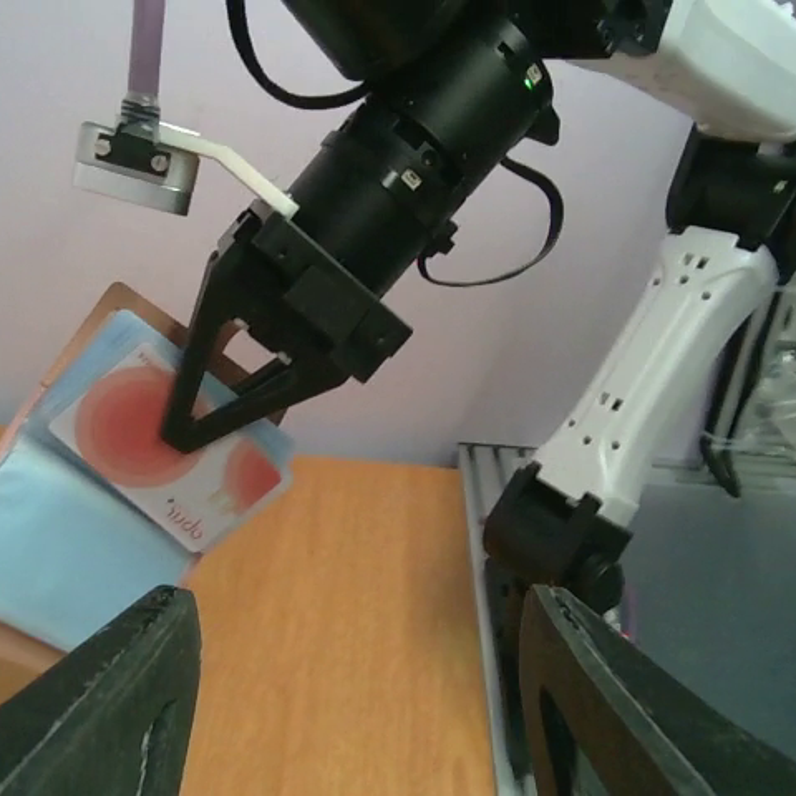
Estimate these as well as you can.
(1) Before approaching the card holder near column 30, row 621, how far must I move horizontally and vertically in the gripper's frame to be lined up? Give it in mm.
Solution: Left: 128 millimetres; down: 117 millimetres
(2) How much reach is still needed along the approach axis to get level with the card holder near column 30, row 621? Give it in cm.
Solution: About 11.3 centimetres
